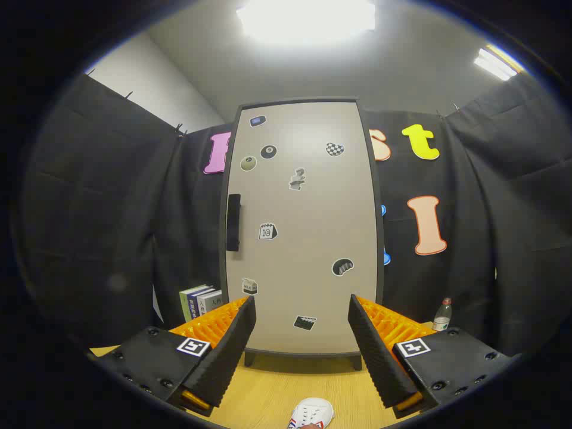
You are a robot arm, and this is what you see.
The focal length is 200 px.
In this photo, does pixel [245, 235] lie less than 0.2 meters from the point the shot was taken from? (Y/N)
N
Is pixel [275, 344] in front of pixel [156, 214], as seen from the camera? (Y/N)
Y
What distance separates pixel [459, 202] from the camera, in m?
0.66 meters
Length of the straight line joining pixel [376, 260] and pixel [379, 230], in m?
0.08 meters
Distance of pixel [376, 260] from the lens, in m?
0.38 meters
What distance is pixel [459, 311] from the camera at, in m?
0.50 meters
Depth to pixel [379, 230], please. [m]
0.39 meters
